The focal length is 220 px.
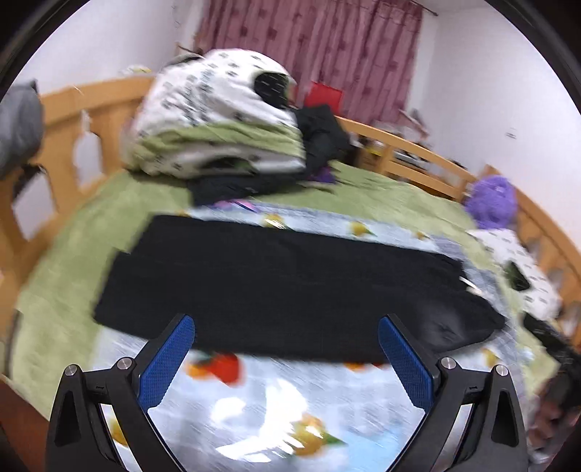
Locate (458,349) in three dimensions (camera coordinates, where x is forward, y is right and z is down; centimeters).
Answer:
(35.6, 38.4, 21.8)

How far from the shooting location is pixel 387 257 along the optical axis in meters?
0.541

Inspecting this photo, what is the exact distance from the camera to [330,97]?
175.5 cm

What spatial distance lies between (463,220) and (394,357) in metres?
1.349

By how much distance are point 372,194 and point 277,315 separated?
744 millimetres

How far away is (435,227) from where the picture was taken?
2.657 feet

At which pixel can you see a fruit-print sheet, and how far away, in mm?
[276, 403], 254 mm

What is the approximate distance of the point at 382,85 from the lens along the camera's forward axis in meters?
1.757

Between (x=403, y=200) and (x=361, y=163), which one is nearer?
(x=403, y=200)

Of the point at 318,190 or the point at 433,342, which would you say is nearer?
the point at 433,342

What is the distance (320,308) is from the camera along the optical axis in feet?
1.215

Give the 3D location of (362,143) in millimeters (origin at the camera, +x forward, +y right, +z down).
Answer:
(1753, 678, -963)

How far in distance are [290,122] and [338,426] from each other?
2.496 feet

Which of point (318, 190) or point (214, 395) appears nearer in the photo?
point (214, 395)

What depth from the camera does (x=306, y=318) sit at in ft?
1.156

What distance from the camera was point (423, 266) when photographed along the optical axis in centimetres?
54.0

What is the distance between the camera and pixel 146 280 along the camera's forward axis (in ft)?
1.092

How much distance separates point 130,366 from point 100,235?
54.0 cm
